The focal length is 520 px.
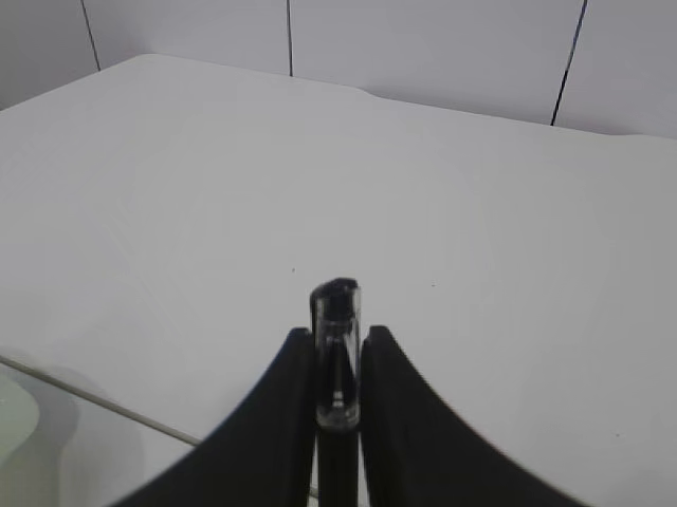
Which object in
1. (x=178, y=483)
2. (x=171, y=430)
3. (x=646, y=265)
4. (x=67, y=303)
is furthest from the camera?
(x=646, y=265)

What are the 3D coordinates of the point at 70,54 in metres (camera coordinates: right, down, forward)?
(-0.527, -0.349, 1.021)

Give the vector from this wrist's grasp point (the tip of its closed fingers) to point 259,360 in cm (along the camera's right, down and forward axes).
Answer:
(-5.6, 6.5, 24.7)

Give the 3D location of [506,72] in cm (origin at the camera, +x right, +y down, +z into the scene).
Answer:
(21.6, -21.0, 68.0)

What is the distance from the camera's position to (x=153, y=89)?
78.6 cm

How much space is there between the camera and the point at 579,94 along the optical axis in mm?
659

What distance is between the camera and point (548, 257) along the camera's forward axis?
0.465 metres

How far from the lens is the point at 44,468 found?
302 millimetres

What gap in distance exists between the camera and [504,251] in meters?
0.470

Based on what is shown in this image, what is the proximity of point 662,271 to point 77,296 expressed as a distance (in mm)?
488

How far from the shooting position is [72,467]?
11.89 inches

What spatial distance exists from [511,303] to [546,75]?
37.5cm

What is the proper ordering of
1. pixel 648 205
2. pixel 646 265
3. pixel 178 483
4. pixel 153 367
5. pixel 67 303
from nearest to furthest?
pixel 178 483, pixel 153 367, pixel 67 303, pixel 646 265, pixel 648 205

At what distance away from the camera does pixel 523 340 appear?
1.262 feet

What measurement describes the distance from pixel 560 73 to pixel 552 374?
0.437 m

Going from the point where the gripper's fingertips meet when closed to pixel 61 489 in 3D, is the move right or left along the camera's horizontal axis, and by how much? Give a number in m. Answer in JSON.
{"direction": "left", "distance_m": 0.154}

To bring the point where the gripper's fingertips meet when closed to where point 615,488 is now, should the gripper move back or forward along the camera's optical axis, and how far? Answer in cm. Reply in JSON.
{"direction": "forward", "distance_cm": 17.3}

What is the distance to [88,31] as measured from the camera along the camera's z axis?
96.0 cm

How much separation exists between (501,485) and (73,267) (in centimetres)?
46.0

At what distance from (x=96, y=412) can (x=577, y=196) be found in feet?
1.571

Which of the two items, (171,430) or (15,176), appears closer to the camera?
(171,430)

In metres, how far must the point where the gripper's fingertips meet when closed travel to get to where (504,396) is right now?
0.261

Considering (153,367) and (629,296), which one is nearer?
(153,367)

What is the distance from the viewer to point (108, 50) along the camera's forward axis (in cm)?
95.8

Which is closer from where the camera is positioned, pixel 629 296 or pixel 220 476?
pixel 220 476

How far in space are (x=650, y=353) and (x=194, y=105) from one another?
62.6cm

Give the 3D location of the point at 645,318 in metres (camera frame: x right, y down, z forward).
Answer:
(0.235, 0.066, 0.403)
